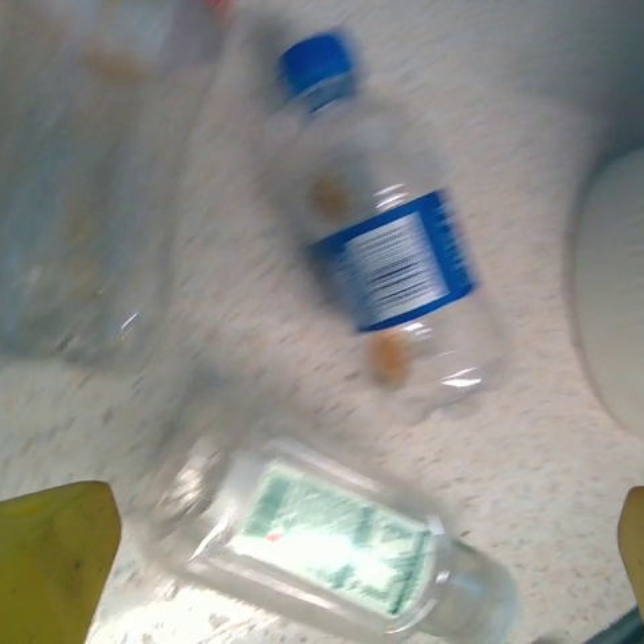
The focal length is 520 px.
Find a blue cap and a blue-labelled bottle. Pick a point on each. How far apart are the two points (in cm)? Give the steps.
Blue cap: pixel (319, 59), depth: about 19.6 cm
Blue-labelled bottle: pixel (357, 181), depth: about 19.5 cm
Gap in the image plane: about 4.9 cm
Depth gap = 19.6 - 19.5 = 0.1 cm
Distance = sqrt(gap in the image plane^2 + depth gap^2) = sqrt(4.9^2 + 0.1^2) = 4.9 cm
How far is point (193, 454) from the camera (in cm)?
17.4
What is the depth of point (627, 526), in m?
0.091
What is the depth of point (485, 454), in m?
0.288
